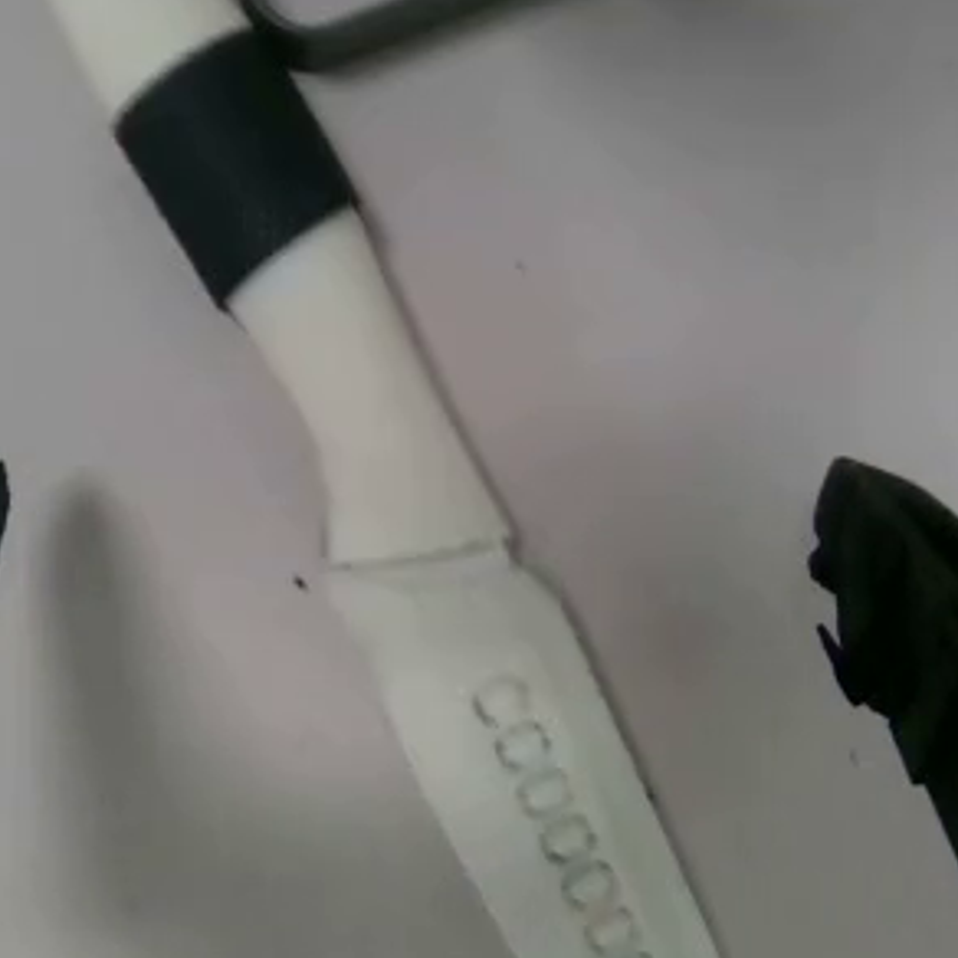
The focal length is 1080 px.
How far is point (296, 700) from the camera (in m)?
0.137
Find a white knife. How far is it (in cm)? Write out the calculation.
Pixel: (500, 713)
Edge pixels: (328, 537), (473, 466)
Apparent span = sqrt((473 - 328)**2 + (537 - 466)**2) = 161 px
Physical span ~ 2.0 cm
Distance from the camera = focal length * physical span / apparent span = 1080 * 2.0 / 161 = 13.4 cm
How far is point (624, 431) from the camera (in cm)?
13.5
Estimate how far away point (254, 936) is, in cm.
14.1
